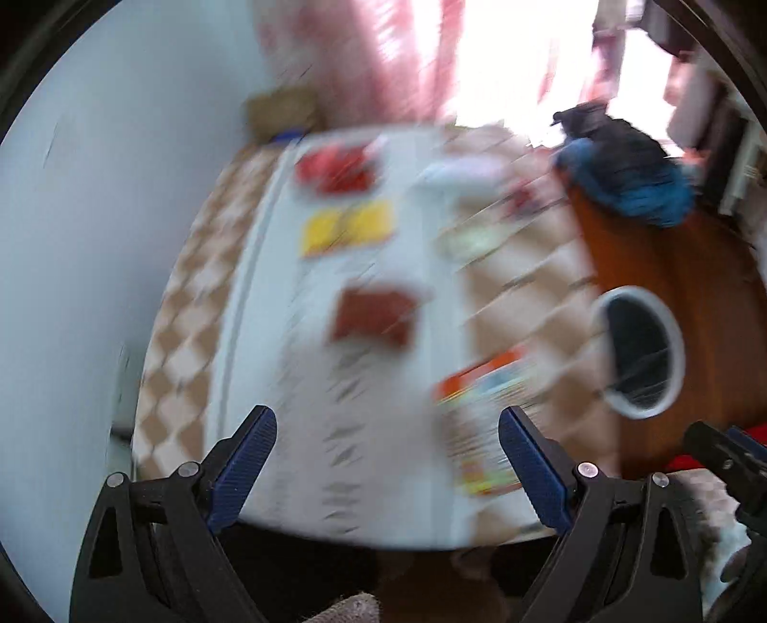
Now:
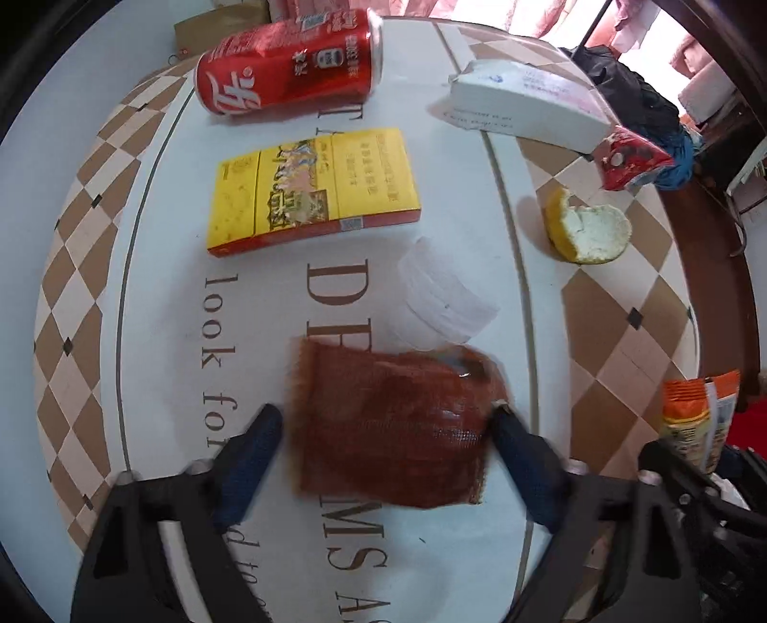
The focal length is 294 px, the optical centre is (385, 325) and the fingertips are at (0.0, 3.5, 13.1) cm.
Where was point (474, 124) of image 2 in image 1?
[431, 194]
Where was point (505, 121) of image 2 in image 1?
[446, 191]
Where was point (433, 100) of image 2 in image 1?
[411, 183]
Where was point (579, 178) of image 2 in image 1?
[489, 213]
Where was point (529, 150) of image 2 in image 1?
[462, 203]
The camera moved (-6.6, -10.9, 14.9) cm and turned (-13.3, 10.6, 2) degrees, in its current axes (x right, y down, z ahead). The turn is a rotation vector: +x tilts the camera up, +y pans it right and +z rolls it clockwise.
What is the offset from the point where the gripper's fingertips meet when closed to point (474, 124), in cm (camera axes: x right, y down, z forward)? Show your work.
Match in image 1: (431, 194)
Lens distortion: too large to triangulate
Depth ≈ 14.2 cm
Right of the camera ≈ 5.4 cm
Down from the camera ≈ -12.2 cm
From the fingertips = (right, down, depth) − fingertips = (5.4, -12.2, 14.2) − (0.0, 3.5, 13.1) = (5.4, -15.7, 1.1) cm
Would the fingertips close on that exact spot? no
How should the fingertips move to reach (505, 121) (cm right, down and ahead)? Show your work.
Match in image 1: (446, 191)
Lens distortion: too large to triangulate
Depth ≈ 13.6 cm
Right of the camera ≈ 7.3 cm
Down from the camera ≈ -12.4 cm
From the fingertips = (right, down, depth) − fingertips = (7.3, -12.4, 13.6) − (0.0, 3.5, 13.1) = (7.3, -15.9, 0.5) cm
Would the fingertips close on that exact spot? no
